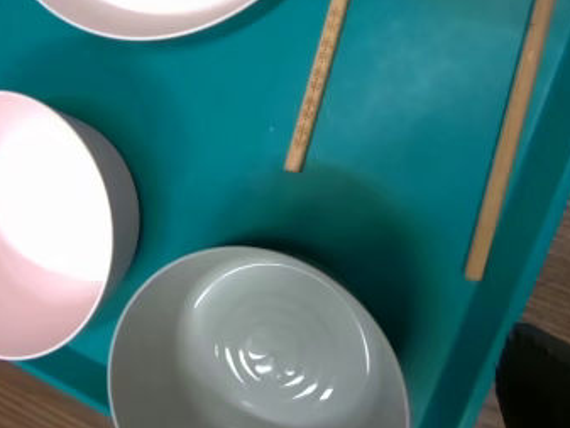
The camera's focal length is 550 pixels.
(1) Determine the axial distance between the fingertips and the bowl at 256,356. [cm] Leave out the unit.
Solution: 11.9
